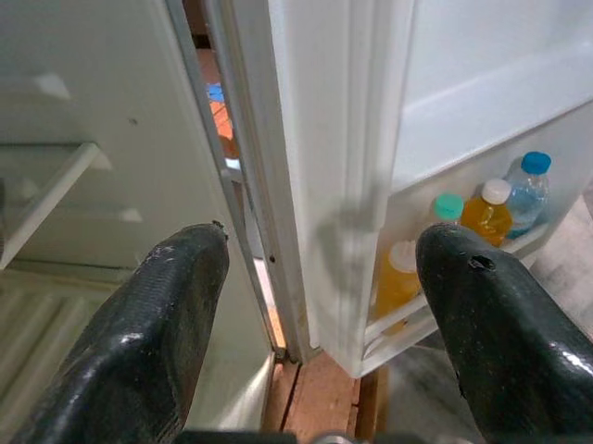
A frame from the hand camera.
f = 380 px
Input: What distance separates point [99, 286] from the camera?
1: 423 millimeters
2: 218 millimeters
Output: 1: 423 millimeters
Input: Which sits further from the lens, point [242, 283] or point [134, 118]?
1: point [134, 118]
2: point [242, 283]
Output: 2: point [242, 283]
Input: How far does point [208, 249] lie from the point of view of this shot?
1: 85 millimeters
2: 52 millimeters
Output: 1: 85 millimeters
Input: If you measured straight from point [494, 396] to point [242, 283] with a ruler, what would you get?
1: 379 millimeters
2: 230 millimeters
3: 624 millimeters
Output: 1: 379 millimeters
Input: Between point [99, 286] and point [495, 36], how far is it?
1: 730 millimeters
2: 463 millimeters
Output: 2: 463 millimeters
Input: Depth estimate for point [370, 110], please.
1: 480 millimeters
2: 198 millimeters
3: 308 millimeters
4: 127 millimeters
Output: 2: 198 millimeters
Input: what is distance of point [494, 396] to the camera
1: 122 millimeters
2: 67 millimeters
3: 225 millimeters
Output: 2: 67 millimeters
